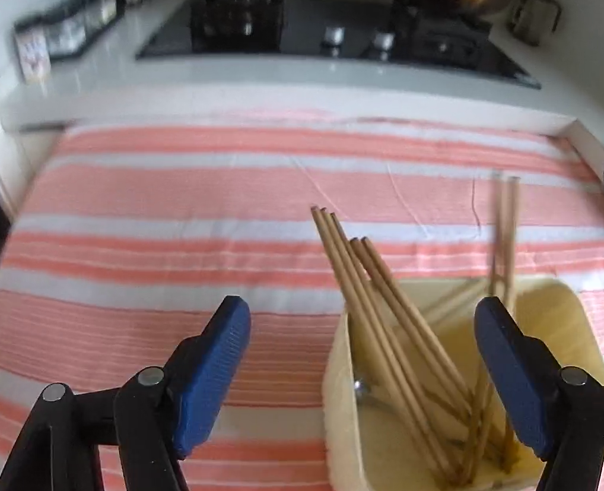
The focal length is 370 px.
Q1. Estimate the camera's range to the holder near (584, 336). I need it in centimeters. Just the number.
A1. 17.7

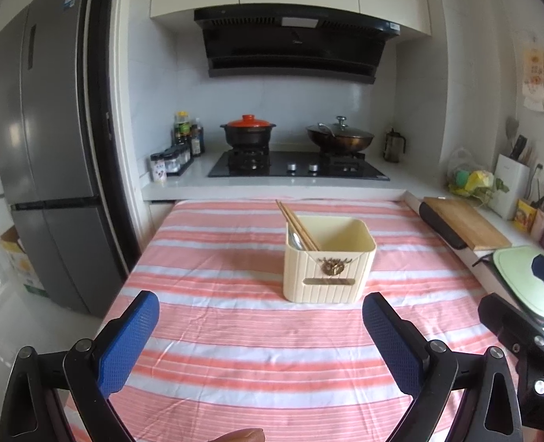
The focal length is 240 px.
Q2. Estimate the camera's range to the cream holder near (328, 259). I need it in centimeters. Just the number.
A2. 39.3

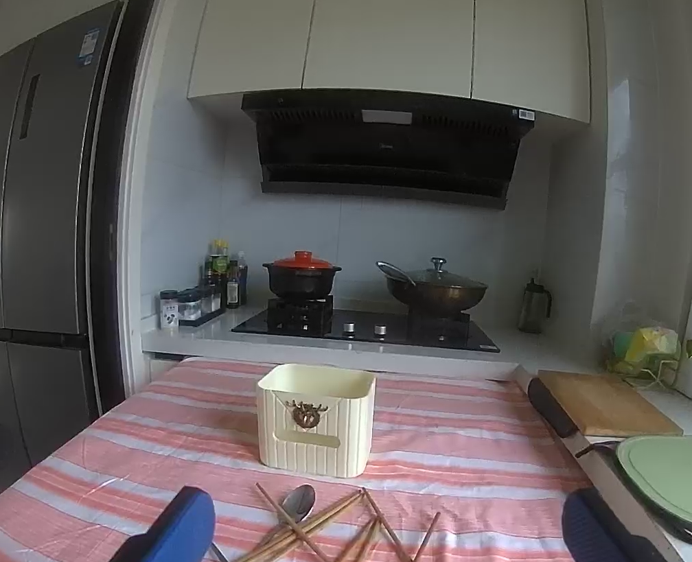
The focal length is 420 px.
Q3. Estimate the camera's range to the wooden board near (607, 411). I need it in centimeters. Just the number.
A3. 63.1

